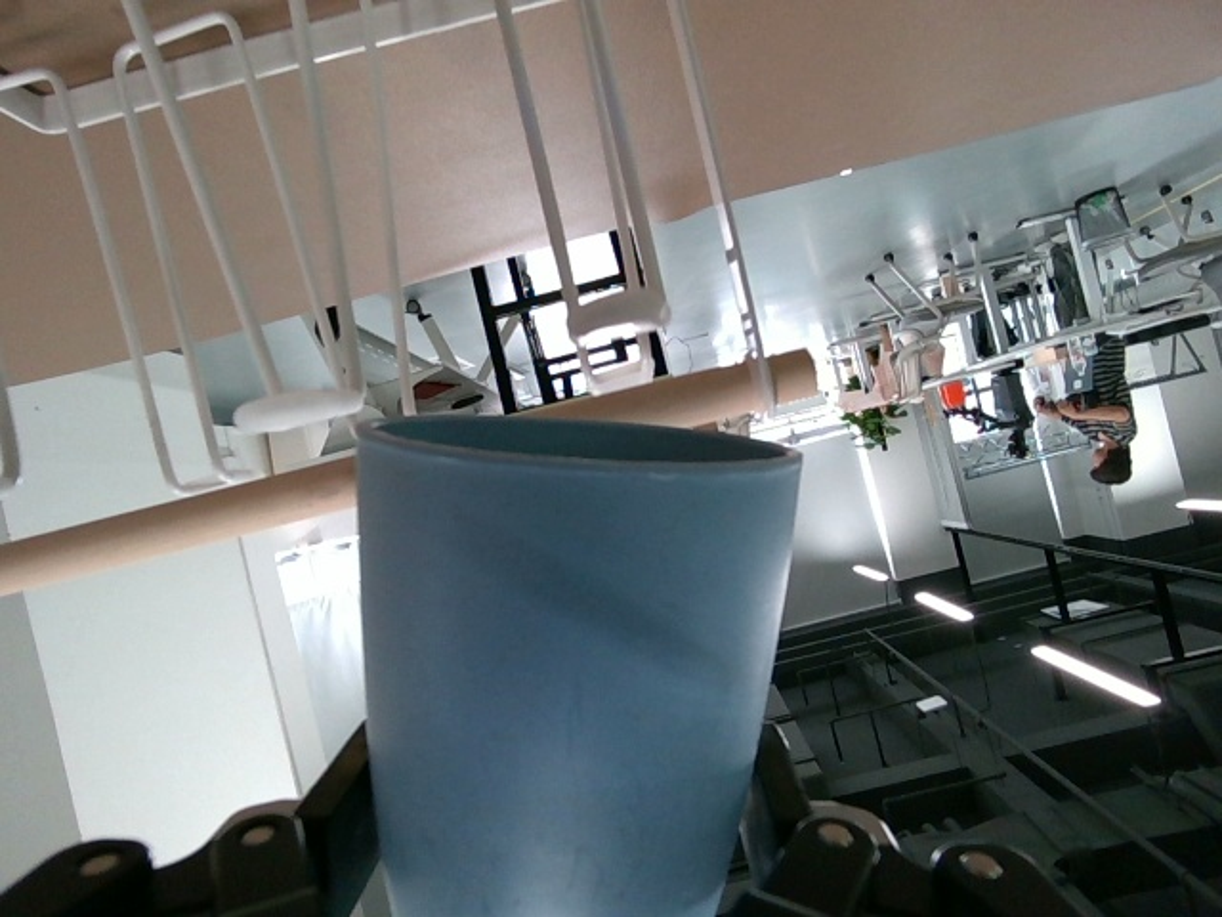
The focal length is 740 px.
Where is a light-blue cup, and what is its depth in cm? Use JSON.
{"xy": [575, 581], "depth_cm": 10.0}
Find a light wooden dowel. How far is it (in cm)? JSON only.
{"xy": [697, 400], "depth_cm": 18.8}
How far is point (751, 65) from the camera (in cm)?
36.9
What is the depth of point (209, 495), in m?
0.20
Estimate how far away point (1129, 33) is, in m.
0.44
